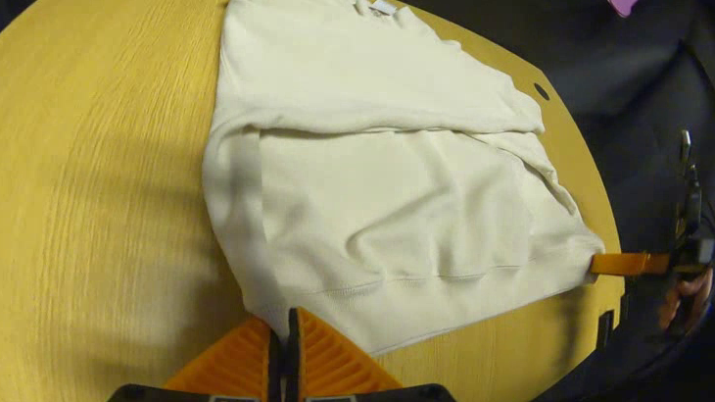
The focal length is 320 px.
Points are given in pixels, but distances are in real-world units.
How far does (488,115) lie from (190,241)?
380 mm

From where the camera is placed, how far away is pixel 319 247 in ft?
0.64

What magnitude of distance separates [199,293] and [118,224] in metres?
0.07

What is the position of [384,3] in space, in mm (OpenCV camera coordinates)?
(66, -375, 435)

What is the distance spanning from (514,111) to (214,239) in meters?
0.45

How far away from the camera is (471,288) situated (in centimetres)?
24.0

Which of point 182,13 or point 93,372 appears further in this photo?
point 182,13

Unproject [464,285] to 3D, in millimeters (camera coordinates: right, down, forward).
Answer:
(89, 77, 237)

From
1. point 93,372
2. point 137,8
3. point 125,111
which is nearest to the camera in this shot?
point 93,372

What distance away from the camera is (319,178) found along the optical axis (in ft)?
0.73

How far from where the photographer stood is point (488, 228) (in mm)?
270

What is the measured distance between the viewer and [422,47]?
395 millimetres

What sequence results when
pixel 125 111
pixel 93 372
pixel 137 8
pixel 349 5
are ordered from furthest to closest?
pixel 349 5 > pixel 137 8 > pixel 125 111 > pixel 93 372

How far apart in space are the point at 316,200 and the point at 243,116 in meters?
0.09

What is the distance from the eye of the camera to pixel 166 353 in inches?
5.52

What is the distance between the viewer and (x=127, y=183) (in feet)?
0.55

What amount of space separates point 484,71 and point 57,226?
58.1 centimetres

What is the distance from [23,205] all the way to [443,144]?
14.35 inches

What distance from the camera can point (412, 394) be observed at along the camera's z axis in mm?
76

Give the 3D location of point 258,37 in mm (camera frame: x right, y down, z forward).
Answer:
(-90, -183, 258)

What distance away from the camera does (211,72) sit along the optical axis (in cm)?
23.6

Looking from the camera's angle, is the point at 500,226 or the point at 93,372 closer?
the point at 93,372

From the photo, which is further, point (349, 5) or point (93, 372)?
point (349, 5)
